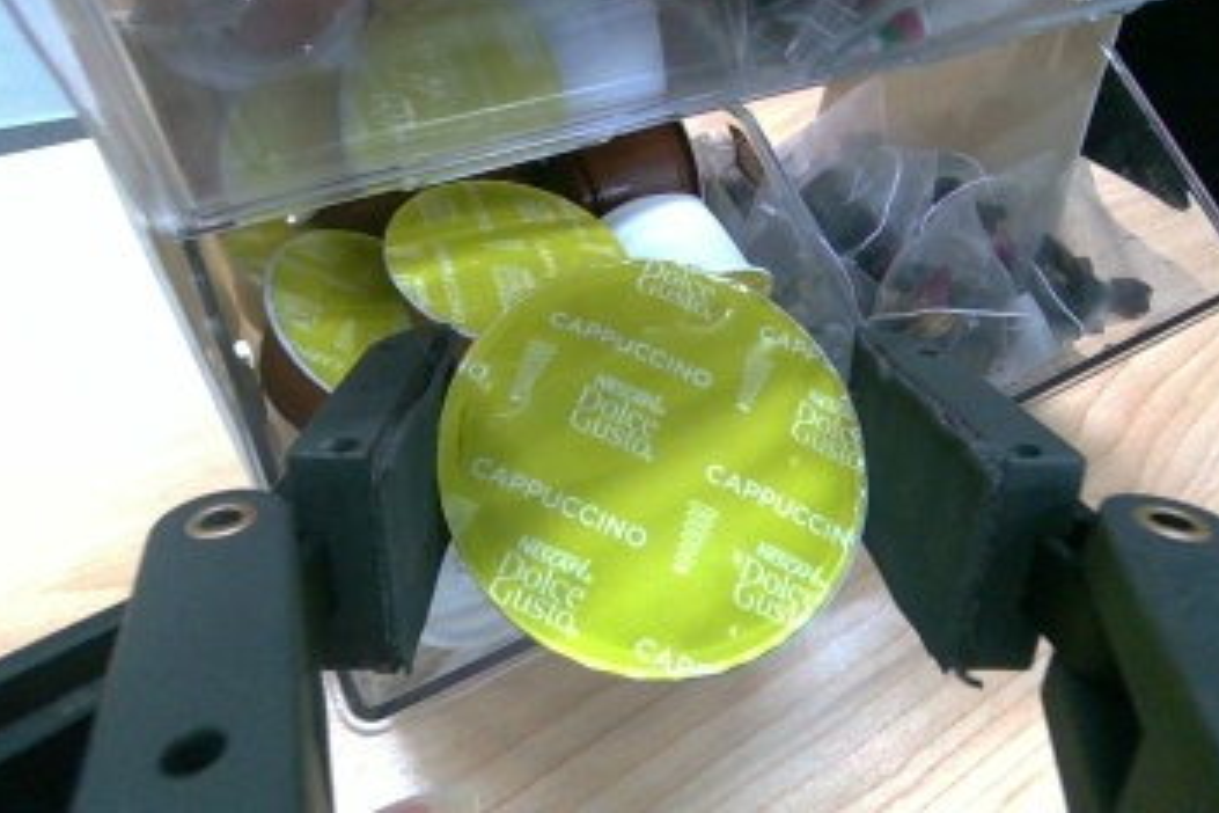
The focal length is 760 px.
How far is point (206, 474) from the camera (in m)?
0.245
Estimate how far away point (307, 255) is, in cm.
16.8
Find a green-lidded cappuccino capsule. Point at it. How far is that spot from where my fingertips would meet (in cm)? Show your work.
Where the fingertips would meet: pixel (637, 363), depth ≈ 10.8 cm
Green-lidded cappuccino capsule: pixel (651, 456), depth ≈ 8.3 cm
Ahead = object depth − fingertip depth = 8.3 − 10.8 = -2.5 cm
Right of the fingertips ≈ 0.0 cm
Down from the fingertips ≈ 1.1 cm
Distance = √(ahead² + right² + down²) = √((-2.5)² + 0.0² + 1.1²) = 2.7 cm
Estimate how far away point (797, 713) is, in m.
0.202
